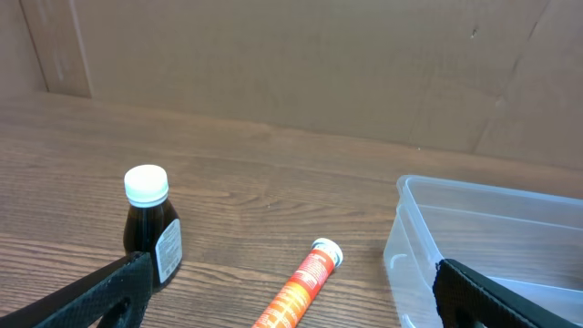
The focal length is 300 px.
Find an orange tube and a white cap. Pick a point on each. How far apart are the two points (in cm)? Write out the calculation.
Orange tube: at (284, 312), depth ≈ 22.8 cm
White cap: at (147, 179), depth ≈ 21.6 cm
Difference in the image plane ≈ 14.5 cm
Depth difference = 22.8 − 21.6 = 1.2 cm
Straight-line distance = √(difference in the image plane² + depth difference²) = √(14.5² + 1.2²) = 14.5 cm
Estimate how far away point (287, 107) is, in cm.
59.8
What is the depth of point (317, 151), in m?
0.538
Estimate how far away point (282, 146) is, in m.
0.538
